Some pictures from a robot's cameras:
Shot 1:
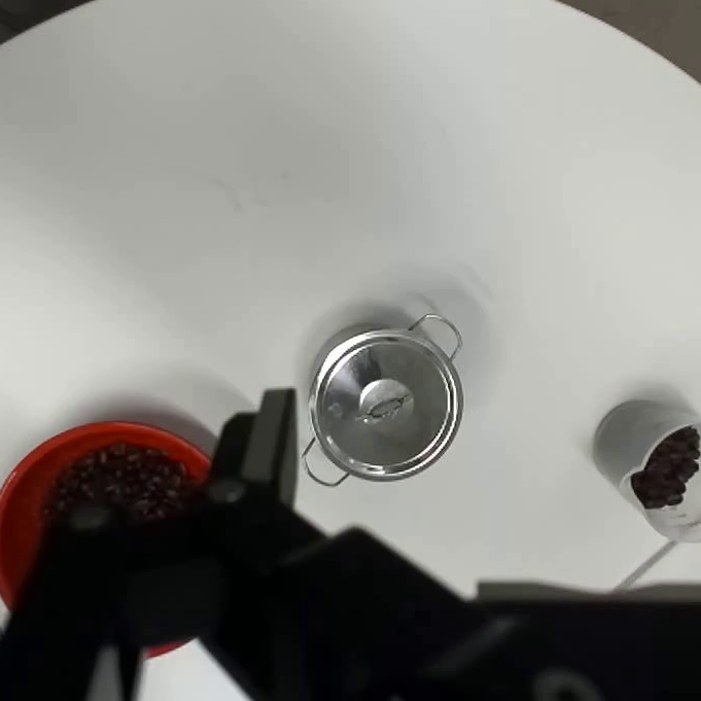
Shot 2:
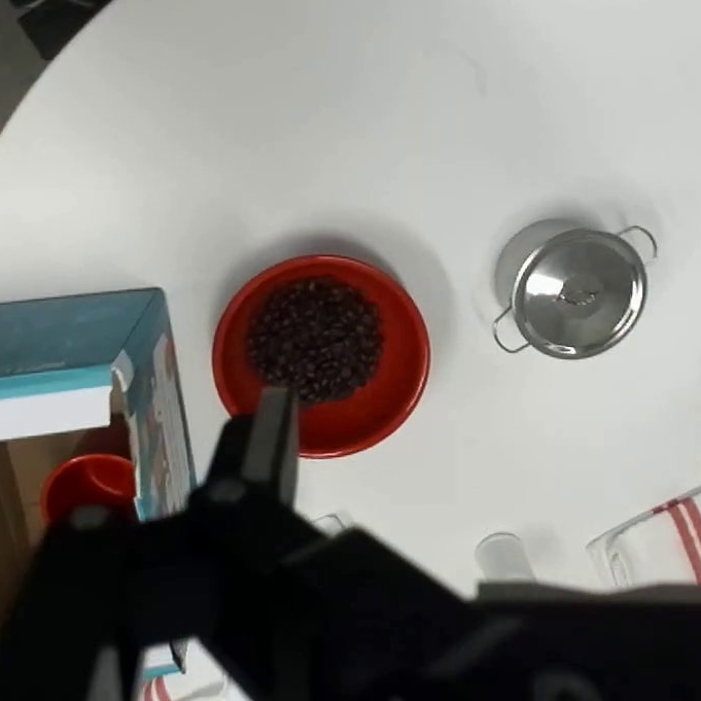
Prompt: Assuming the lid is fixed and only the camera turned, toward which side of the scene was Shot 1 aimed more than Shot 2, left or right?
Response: right

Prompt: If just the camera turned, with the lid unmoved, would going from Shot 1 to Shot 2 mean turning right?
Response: no

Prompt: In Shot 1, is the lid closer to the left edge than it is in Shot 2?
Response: yes

